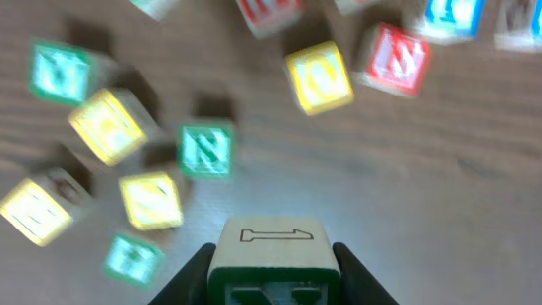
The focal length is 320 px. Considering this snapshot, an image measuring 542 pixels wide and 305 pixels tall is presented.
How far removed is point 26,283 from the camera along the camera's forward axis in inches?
9.19

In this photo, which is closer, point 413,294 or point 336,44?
point 336,44

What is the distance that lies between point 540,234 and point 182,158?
0.867 feet

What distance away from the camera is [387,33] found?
17.8 cm

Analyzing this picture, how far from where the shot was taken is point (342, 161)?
224mm

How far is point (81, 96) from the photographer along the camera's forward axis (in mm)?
179

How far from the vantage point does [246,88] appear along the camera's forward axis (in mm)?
211

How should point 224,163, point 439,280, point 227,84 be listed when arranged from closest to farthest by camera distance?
point 224,163 < point 227,84 < point 439,280

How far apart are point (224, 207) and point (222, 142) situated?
0.194 feet

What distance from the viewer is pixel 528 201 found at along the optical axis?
23.4 centimetres

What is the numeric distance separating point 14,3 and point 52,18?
24 mm

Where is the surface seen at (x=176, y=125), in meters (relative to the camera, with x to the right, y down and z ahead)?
(-0.063, -0.018, 0.215)

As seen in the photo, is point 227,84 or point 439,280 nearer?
point 227,84

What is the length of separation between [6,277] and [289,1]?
27.3 cm

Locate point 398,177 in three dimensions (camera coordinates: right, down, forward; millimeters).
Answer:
(90, 17, 227)

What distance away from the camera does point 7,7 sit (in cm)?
19.6

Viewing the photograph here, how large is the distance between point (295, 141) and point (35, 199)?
164 millimetres

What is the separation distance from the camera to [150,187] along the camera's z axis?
0.191 metres

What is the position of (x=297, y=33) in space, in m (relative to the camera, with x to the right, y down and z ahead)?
(0.017, -0.076, 0.206)

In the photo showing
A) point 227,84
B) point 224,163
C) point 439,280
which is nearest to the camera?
point 224,163

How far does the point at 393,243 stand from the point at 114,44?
0.774 ft

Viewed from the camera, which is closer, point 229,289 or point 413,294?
point 229,289

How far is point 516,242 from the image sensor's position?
0.241m
